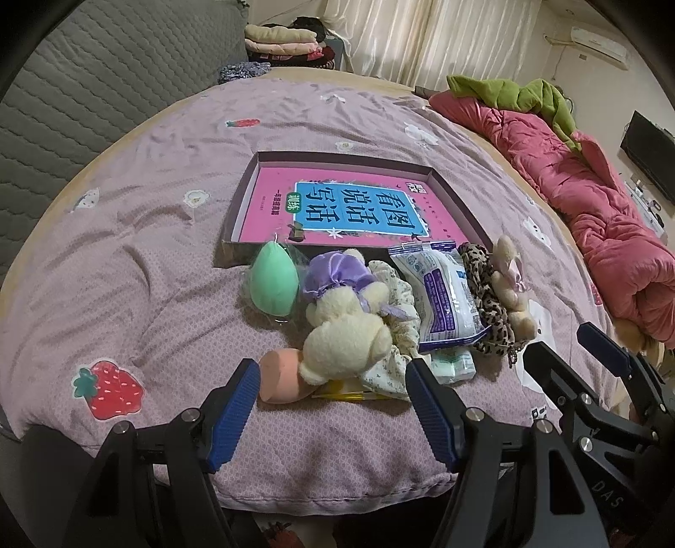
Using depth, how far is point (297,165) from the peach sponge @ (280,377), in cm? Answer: About 33.5 centimetres
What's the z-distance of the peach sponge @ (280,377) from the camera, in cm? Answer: About 16.3 centimetres
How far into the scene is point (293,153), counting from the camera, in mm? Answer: About 360 millimetres
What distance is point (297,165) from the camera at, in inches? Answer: About 14.6 inches
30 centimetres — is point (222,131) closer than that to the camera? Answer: No
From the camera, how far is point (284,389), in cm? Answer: About 16.4 centimetres
